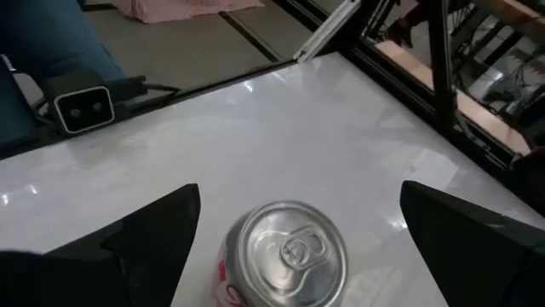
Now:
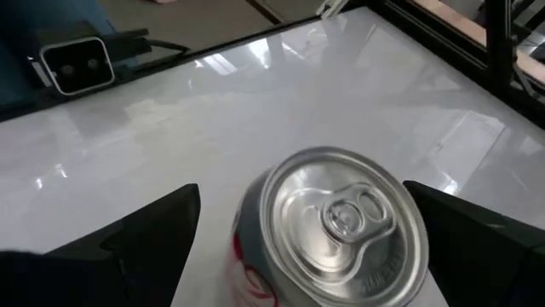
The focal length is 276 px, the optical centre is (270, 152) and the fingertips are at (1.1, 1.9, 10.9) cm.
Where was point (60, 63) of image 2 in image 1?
[70, 107]
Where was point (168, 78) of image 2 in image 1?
[160, 115]
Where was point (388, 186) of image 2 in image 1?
[329, 229]
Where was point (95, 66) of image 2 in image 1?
[99, 108]
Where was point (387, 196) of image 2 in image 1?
[327, 236]
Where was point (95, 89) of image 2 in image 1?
[97, 127]
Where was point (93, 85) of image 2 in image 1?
[95, 124]
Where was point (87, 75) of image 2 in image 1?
[91, 116]
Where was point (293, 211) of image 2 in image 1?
[261, 246]
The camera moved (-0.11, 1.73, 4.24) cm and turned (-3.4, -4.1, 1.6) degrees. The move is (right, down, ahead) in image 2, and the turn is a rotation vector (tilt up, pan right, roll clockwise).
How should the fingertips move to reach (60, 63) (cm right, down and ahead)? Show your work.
Match in image 1: (70, 107)
Lens distortion: small
With the camera's turn undone = (70, 107) rotated by (3.4, 4.1, -1.6) degrees = (95, 98)
Disparity in x = 95 − 60 = 35 px
Pixels from centre = 95 − 270 = -175 px
Depth = (focal length × move right − pixels from centre × move ahead) / disparity = (276 × (-0.11) − (-175) × 4.24) / 35 = (-30.36 − (-742)) / 35 = 711.64 / 35 = 20.3 cm
Right of the camera ≈ -15.7 cm
Down from the camera ≈ -6.6 cm
Offset = (right, down, depth) − fingertips = (-15.7, -6.6, 20.3) − (1.1, 1.9, 10.9) = (-16.8, -8.5, 9.4) cm
Would closing now pinch that exact spot? no
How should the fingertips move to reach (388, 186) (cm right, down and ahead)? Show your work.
Match in image 1: (329, 229)
Lens distortion: small
With the camera's turn undone = (329, 229) rotated by (3.4, 4.1, -1.6) degrees = (351, 211)
Disparity in x = 351 − 388 = -37 px
Pixels from centre = 351 − 270 = 81 px
Depth = (focal length × move right − pixels from centre × move ahead) / disparity = (276 × (-0.11) − 81 × 4.24) / (-37) = (-30.36 − 343.44) / (-37) = -373.8 / (-37) = 10.1 cm
Right of the camera = (x − centre x) × depth / focal length = (388 − 270) × 10.1 / 276 = 4.3 cm
Down from the camera = (y − centre y) × depth / focal length = (186 − 152) × 10.1 / 276 = 1.2 cm
Offset = (right, down, depth) − fingertips = (4.3, 1.2, 10.1) − (1.1, 1.9, 10.9) = (3.2, -0.7, -0.8) cm
Would closing now pinch that exact spot? maybe
